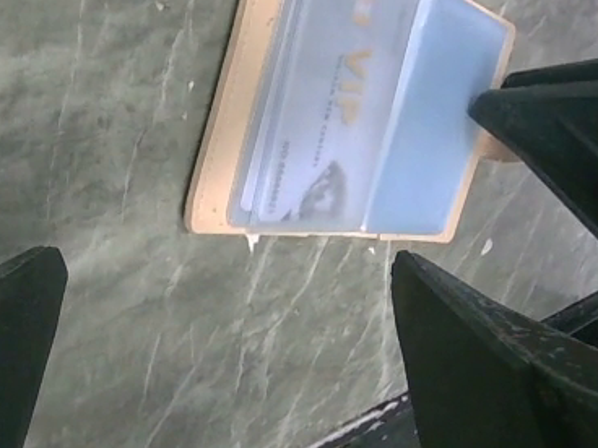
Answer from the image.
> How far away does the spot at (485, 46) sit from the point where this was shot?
11.0in
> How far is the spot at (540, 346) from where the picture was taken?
3.7in
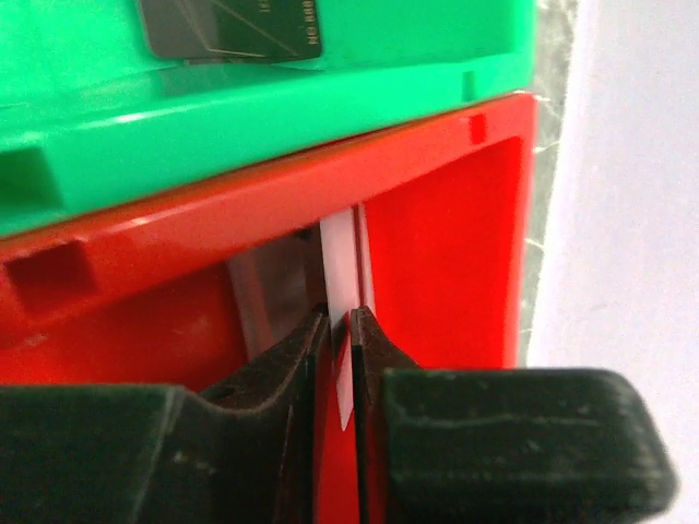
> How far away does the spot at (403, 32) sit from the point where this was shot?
5.1in
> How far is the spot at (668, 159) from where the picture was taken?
13.2in
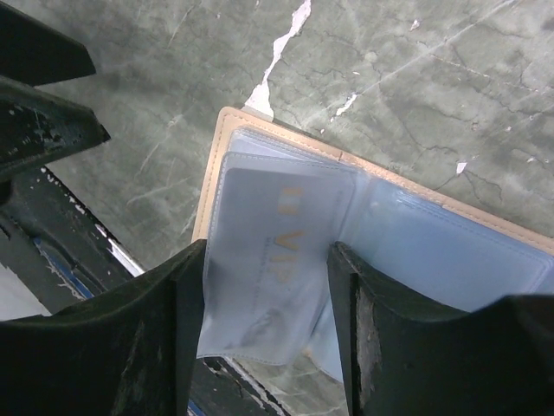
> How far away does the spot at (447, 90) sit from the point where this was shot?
4.6in
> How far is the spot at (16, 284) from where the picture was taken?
11.5in
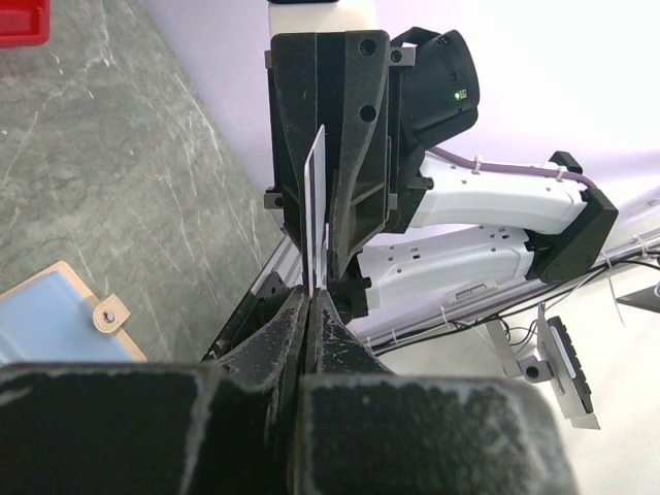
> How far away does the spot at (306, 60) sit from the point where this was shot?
7.5in
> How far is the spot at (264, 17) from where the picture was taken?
26.0in
